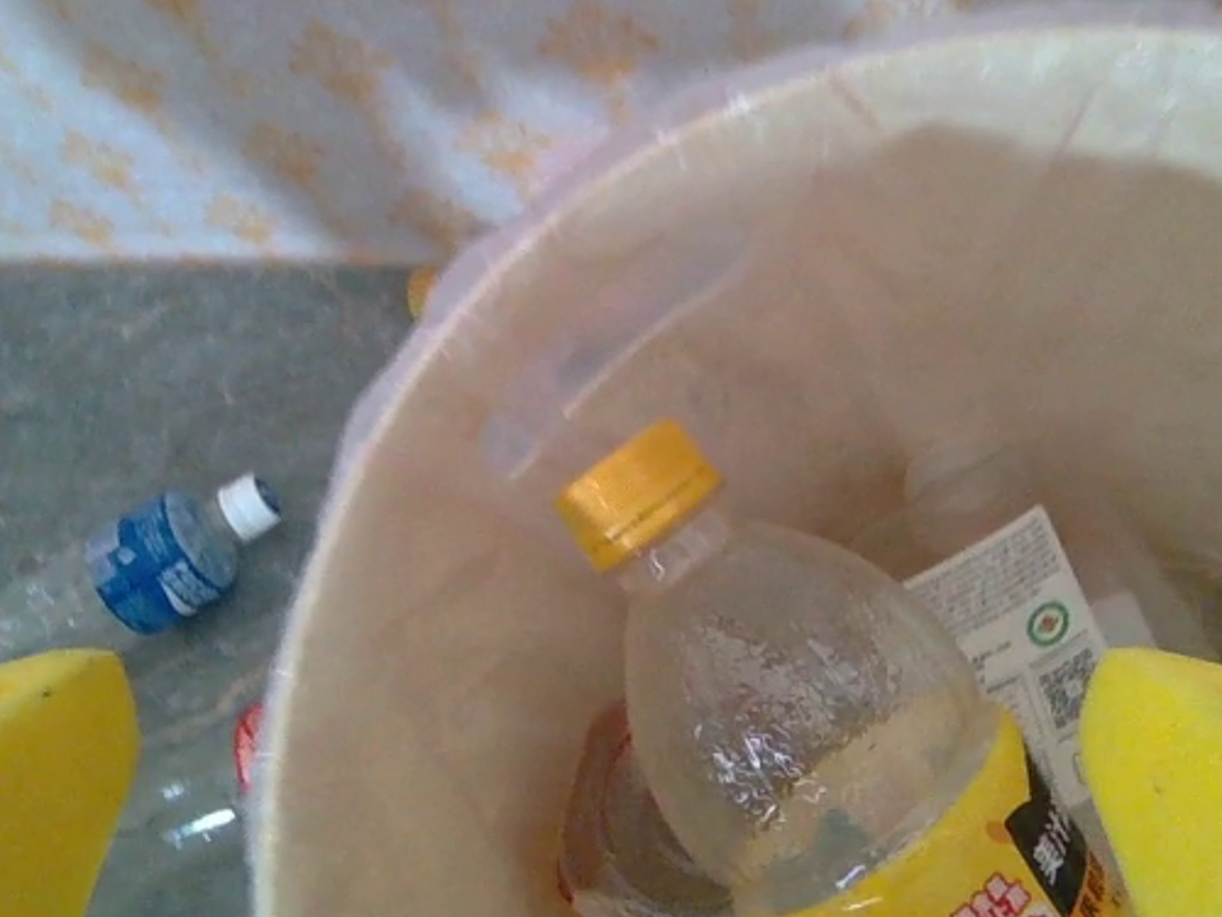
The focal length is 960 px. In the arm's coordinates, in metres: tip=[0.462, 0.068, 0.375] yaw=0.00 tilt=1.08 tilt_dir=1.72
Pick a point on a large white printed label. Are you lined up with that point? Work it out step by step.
Large white printed label: at (1010, 600)
Where the gripper would land if lowered vertically: (744, 830)
Offset right in the image ≈ 0.065 m
Offset up in the image ≈ 0.064 m
Image right, in the arm's axes = (cos(yaw), sin(yaw)) = (cos(0.00), sin(0.00)) = (1.000, 0.000)
Image up, in the arm's axes = (-sin(yaw), cos(yaw)) = (0.000, 1.000)
Move = offset right × image right + offset up × image up = 0.065 × (1.000, 0.000) + 0.064 × (0.000, 1.000) = (0.065, 0.064) m
Target = tip + move = (0.462, 0.068) + (0.065, 0.064) = (0.527, 0.132) m
Distance to move = √(0.065² + 0.064²) = 0.091 m
Lined up (within 0.02 m)? 0.091 ≥ 0.02, so no
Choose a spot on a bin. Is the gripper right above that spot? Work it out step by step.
Bin: at (1074, 231)
Where the gripper would land if lowered vertically: (744, 830)
Offset right in the image ≈ 0.090 m
Offset up in the image ≈ 0.131 m
Image right, in the arm's axes = (cos(yaw), sin(yaw)) = (cos(0.00), sin(0.00)) = (1.000, 0.000)
Image up, in the arm's axes = (-sin(yaw), cos(yaw)) = (0.000, 1.000)
Move = offset right × image right + offset up × image up = 0.090 × (1.000, 0.000) + 0.131 × (0.000, 1.000) = (0.090, 0.131) m
Target = tip + move = (0.462, 0.068) + (0.090, 0.131) = (0.552, 0.199) m
Distance to move = √(0.090² + 0.131²) = 0.159 m
Lined up (within 0.02 m)? 0.159 ≥ 0.02, so no
